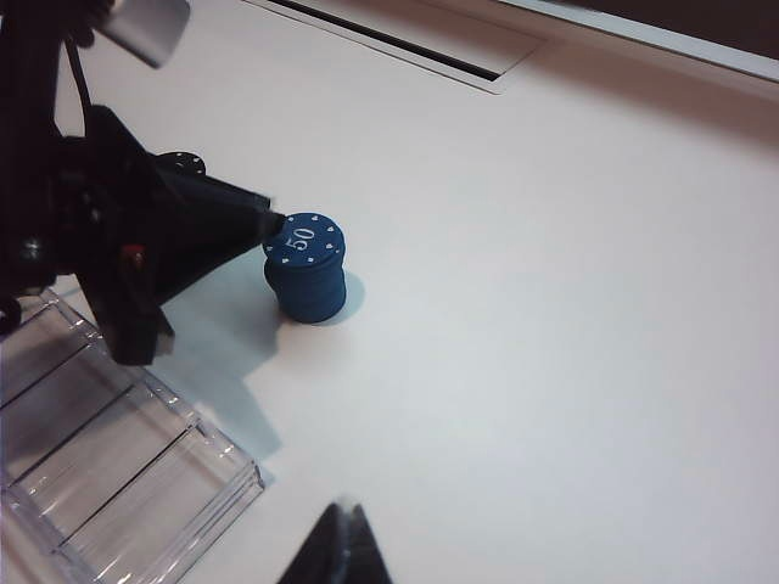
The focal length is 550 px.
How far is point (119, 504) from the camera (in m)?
0.245
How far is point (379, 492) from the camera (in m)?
0.245
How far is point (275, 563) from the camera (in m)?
0.227
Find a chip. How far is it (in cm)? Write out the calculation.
Pixel: (302, 237)
Edges: (304, 213), (304, 323)
Span in the image = 323 - 213 = 110 px
Actual span ≈ 6.0 cm
Depth = focal length · actual span / span in the image = 550 · 6.0 / 110 = 30.0 cm
